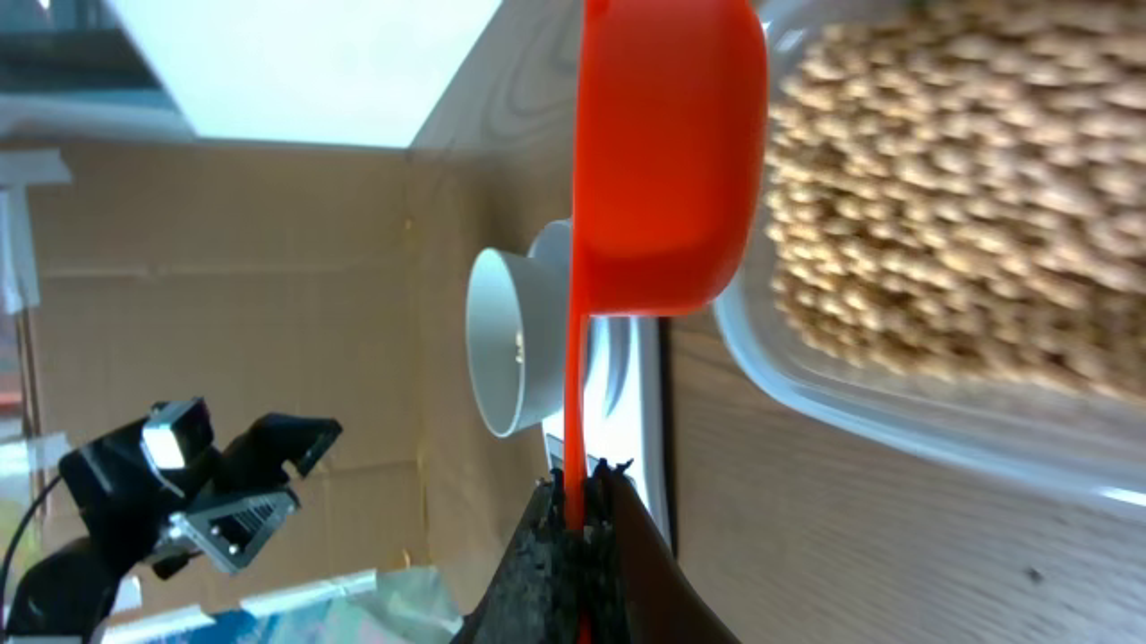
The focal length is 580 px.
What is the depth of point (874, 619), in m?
0.225
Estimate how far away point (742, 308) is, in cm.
17.9
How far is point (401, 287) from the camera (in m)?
1.139
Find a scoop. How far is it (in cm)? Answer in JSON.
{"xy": [674, 56], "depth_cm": 9.0}
